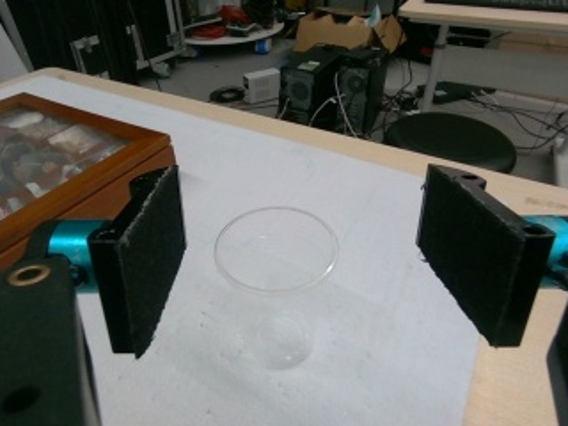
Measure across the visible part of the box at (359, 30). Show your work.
Actual size ≈ 67.8 cm
Edge pixels: (299, 29), (402, 31)
Size in the image = √((402 − 299)² + (31 − 29)²) = 103 px
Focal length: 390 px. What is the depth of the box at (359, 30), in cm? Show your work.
Distance = focal length × actual size ÷ size in the image = 390 × 67.8 ÷ 103 = 256.7 cm
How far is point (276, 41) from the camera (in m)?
3.15
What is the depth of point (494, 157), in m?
0.89
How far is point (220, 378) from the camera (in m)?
0.26
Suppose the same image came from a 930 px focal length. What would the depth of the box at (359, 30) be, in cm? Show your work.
Distance = focal length × actual size ÷ size in the image = 930 × 67.8 ÷ 103 = 612.2 cm
